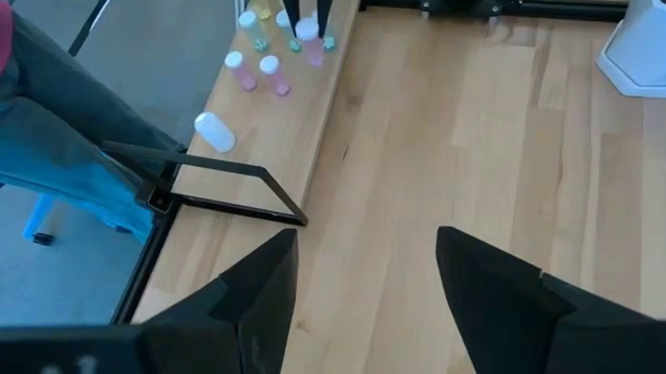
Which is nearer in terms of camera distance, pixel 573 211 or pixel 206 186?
pixel 573 211

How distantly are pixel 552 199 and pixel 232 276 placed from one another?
0.489 metres

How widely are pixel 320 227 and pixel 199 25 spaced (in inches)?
73.95

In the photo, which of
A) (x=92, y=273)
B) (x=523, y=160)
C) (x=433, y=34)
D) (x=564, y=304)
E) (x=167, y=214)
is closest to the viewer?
(x=564, y=304)

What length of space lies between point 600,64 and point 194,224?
0.636m

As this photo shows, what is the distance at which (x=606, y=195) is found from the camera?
447 millimetres

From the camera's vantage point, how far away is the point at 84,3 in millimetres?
2259

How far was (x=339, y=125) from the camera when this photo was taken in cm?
56.2

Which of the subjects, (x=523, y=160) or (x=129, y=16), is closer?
(x=523, y=160)

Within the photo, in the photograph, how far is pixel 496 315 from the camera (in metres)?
0.077

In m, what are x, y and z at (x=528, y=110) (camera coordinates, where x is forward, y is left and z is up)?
(0.510, -0.279, 0.110)

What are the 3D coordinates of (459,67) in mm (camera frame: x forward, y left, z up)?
(559, -196, 186)

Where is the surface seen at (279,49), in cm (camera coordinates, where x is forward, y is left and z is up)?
(58.4, 8.6, 22.2)

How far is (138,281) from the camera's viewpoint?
0.525m

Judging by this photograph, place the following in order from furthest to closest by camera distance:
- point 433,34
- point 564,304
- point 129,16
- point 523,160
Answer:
point 129,16
point 433,34
point 523,160
point 564,304

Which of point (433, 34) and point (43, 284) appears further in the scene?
point (43, 284)

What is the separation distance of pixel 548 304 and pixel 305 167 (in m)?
0.442

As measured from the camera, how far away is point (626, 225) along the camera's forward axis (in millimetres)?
430

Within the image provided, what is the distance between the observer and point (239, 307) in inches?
2.45

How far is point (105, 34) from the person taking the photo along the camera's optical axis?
2.110 m

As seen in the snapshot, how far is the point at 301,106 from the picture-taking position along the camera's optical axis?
0.534 m

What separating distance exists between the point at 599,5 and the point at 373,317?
0.564 meters

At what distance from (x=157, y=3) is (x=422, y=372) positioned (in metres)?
2.421
